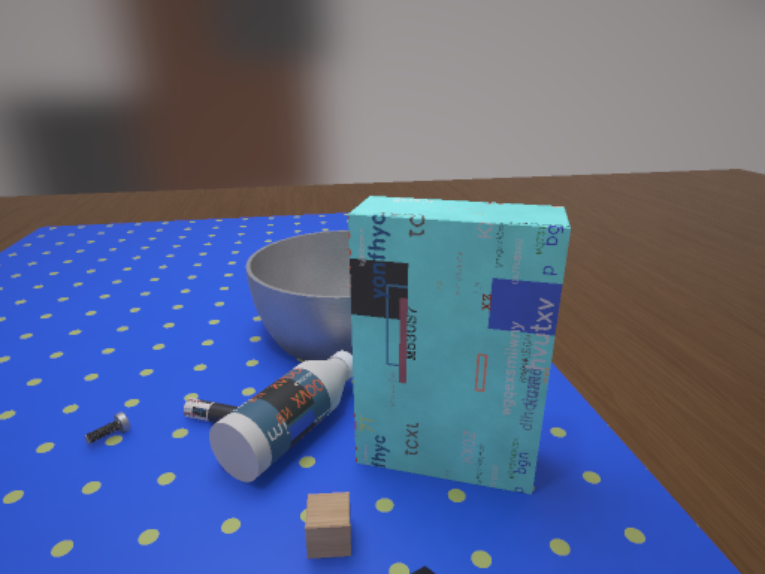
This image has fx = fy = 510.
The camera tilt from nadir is 67°.
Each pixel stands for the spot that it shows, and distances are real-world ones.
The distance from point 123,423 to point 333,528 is 242 mm.
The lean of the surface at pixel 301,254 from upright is 7°.
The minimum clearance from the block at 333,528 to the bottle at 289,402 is 53 mm.
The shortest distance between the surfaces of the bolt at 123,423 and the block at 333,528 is 207 mm.
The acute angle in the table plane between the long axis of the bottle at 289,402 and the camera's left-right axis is 59°.
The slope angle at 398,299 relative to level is 90°.
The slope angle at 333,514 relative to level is 0°.
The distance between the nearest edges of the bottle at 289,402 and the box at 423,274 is 32 mm.
